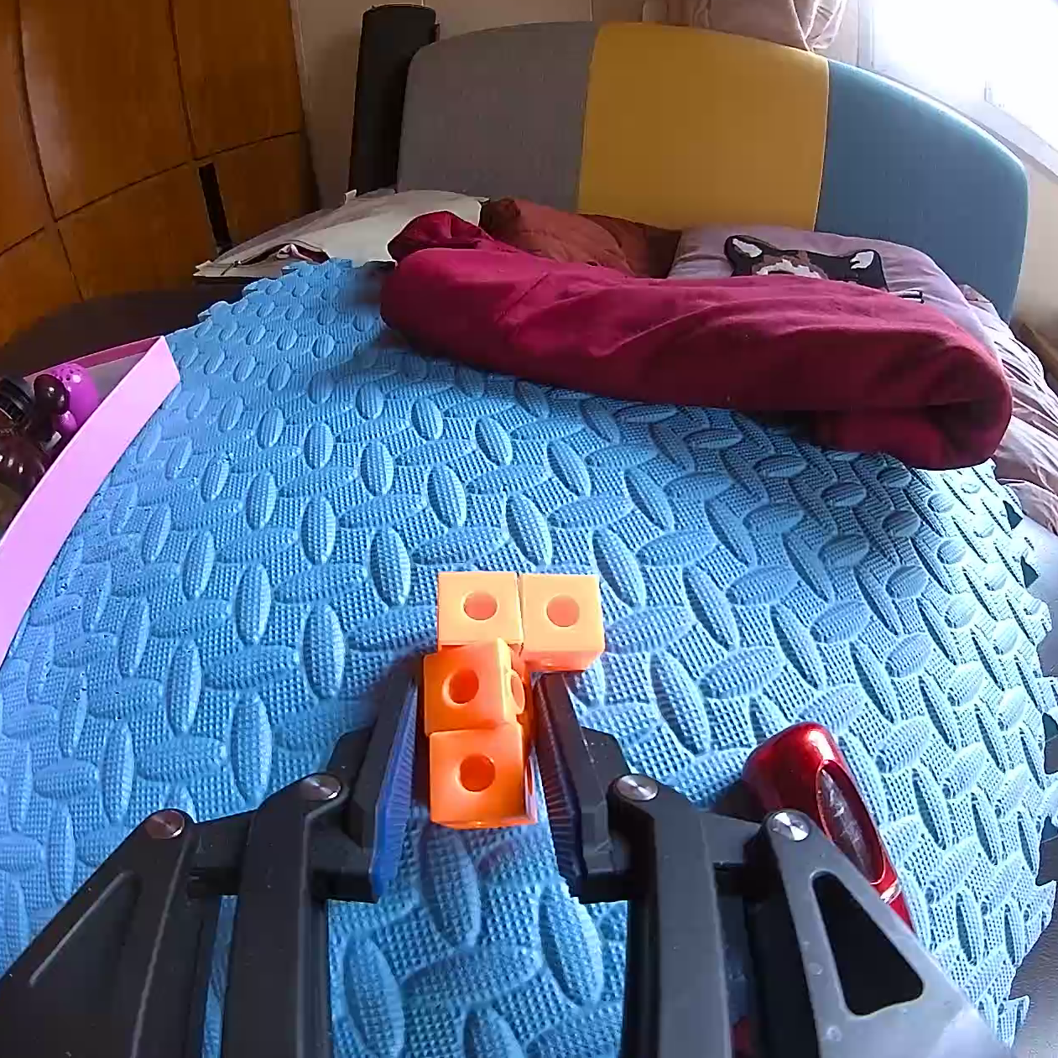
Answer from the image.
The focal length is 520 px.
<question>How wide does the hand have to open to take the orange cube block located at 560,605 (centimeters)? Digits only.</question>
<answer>1.9</answer>
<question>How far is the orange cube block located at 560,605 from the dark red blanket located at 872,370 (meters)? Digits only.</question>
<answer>0.166</answer>
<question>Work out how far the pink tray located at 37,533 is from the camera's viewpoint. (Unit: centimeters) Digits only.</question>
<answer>15.3</answer>
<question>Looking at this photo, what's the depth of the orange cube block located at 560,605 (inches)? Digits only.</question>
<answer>4.9</answer>
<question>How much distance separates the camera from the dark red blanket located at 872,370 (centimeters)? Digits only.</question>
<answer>15.2</answer>
